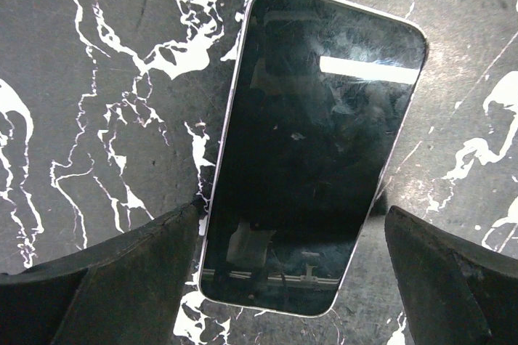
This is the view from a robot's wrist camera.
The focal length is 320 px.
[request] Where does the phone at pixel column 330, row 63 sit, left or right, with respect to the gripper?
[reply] Right
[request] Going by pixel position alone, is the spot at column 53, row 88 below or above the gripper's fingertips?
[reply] Above
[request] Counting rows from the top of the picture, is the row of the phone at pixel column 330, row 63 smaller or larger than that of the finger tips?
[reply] Smaller
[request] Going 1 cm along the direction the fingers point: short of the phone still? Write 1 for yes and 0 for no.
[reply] 1
